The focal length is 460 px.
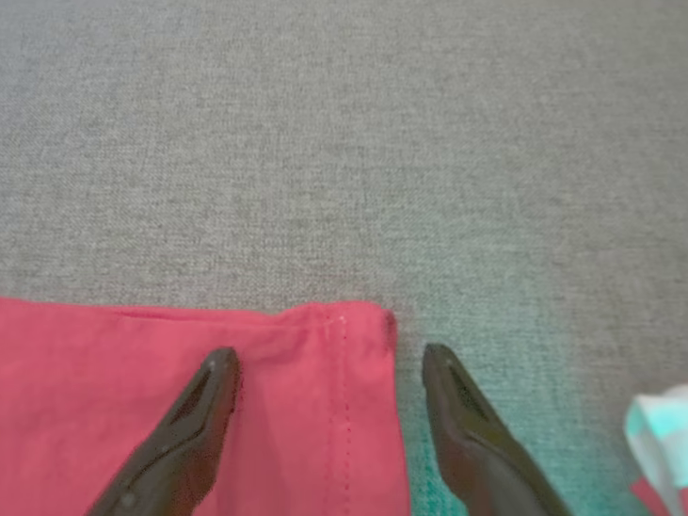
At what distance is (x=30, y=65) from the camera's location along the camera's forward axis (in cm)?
16.3

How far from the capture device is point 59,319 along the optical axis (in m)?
0.107

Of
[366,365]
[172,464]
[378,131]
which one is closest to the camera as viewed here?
[172,464]

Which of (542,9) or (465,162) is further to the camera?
(542,9)

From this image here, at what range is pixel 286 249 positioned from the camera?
0.122 meters

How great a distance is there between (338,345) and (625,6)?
182 mm

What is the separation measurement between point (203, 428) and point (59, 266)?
2.67 inches

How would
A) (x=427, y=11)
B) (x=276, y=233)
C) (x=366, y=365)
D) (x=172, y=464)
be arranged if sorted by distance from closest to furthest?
(x=172, y=464), (x=366, y=365), (x=276, y=233), (x=427, y=11)

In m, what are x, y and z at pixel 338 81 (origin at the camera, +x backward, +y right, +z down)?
(-0.157, -0.002, -0.056)

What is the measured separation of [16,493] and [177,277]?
60 millimetres

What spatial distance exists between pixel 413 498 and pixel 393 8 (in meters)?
0.169

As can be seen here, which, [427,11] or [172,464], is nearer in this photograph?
[172,464]

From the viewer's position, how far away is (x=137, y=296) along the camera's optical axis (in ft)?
0.373

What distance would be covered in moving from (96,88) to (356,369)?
0.420ft

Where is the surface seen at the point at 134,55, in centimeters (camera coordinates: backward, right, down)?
(-16.5, -7.2, -6.9)

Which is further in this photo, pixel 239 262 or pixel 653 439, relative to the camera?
pixel 239 262

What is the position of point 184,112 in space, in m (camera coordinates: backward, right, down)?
(-0.148, -0.049, -0.045)

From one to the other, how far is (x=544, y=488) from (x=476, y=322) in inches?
1.99

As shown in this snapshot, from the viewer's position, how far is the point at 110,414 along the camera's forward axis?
0.097m

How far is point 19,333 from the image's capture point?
0.104 meters

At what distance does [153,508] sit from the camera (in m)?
0.063

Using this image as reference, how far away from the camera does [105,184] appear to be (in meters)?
0.133

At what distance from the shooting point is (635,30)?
0.181 m
